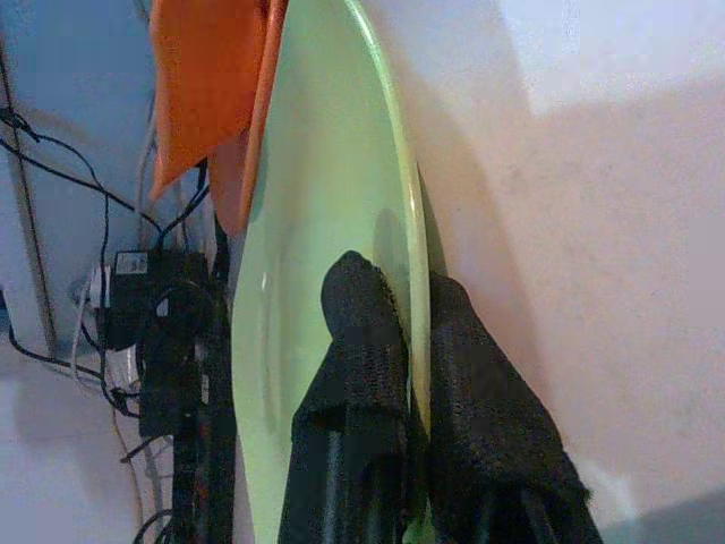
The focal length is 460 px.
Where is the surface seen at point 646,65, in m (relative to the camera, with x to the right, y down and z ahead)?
(0.047, -0.036, 0.075)

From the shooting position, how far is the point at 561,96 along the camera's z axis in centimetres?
8.7

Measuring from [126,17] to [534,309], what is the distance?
47.3cm

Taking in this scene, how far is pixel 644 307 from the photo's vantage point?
76mm

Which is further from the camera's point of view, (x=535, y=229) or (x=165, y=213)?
(x=165, y=213)

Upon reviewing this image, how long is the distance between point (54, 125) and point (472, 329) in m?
0.528

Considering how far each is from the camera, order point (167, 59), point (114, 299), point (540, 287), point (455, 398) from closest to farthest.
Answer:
point (455, 398), point (540, 287), point (167, 59), point (114, 299)

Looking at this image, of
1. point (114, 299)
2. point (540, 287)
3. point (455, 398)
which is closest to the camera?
point (455, 398)

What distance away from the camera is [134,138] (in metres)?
0.476

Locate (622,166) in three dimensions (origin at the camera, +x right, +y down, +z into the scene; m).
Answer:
(0.045, -0.020, 0.079)

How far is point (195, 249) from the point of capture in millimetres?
546

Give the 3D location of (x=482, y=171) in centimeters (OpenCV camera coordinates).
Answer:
(2.5, -2.3, 9.9)

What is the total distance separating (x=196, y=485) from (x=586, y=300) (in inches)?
16.99

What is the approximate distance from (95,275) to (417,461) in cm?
55.7

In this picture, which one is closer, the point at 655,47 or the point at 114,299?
the point at 655,47

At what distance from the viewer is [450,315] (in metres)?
0.078

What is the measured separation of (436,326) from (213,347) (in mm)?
370

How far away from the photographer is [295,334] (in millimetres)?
192

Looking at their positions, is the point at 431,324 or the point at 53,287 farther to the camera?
the point at 53,287

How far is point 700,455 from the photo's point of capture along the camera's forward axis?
0.230ft

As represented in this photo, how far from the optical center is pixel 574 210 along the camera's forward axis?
0.085 m

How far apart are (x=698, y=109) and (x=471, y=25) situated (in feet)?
0.171

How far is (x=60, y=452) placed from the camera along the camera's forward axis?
0.551 m
